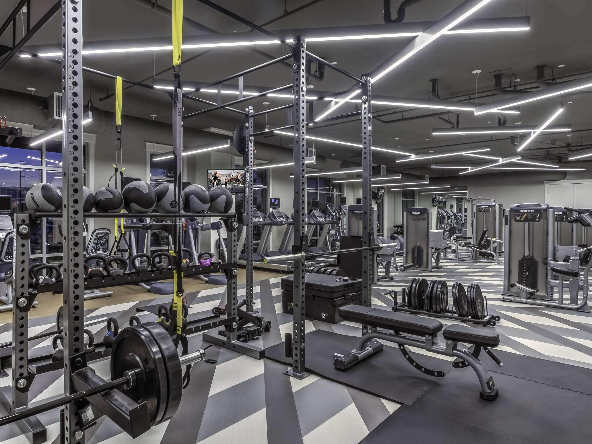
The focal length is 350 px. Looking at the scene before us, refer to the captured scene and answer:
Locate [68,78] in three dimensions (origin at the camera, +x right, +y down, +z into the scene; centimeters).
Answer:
(-96, -60, 145)

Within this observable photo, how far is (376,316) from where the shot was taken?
2.79 m

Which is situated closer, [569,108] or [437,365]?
[437,365]

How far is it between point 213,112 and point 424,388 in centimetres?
745

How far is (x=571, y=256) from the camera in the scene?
16.5 feet

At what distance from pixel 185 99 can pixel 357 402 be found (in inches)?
253

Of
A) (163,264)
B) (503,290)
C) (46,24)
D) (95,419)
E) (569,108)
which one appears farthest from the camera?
(569,108)

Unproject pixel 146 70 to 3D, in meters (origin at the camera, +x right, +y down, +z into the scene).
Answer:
(-2.47, -2.50, 5.73)

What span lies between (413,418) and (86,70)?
325 cm

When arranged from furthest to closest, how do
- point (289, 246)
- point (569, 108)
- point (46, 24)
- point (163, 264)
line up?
point (289, 246), point (569, 108), point (46, 24), point (163, 264)

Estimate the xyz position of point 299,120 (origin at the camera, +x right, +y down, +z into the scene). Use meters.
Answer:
(0.02, -0.77, 2.68)

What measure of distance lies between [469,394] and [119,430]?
2.23 metres

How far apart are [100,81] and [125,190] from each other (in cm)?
485

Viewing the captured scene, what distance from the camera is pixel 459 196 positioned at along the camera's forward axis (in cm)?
2361

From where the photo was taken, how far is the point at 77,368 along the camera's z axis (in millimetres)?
1426

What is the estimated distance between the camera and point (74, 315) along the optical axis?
1452mm

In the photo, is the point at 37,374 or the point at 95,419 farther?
the point at 37,374

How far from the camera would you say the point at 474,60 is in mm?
5734

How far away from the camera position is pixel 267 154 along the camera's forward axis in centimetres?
973

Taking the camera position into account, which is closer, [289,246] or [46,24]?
[46,24]

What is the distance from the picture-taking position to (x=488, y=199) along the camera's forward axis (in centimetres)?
1679

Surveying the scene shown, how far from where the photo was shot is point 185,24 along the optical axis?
4.20 meters

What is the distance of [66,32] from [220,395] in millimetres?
2232
